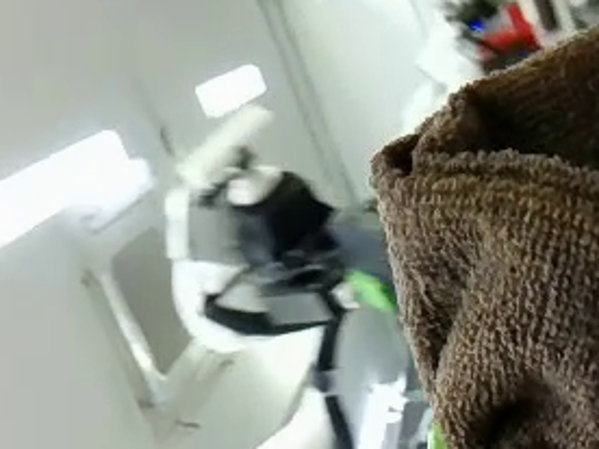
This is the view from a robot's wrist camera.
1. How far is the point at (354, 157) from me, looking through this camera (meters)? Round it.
5.7
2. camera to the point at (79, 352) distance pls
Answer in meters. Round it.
2.5
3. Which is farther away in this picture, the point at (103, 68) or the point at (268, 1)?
point at (268, 1)
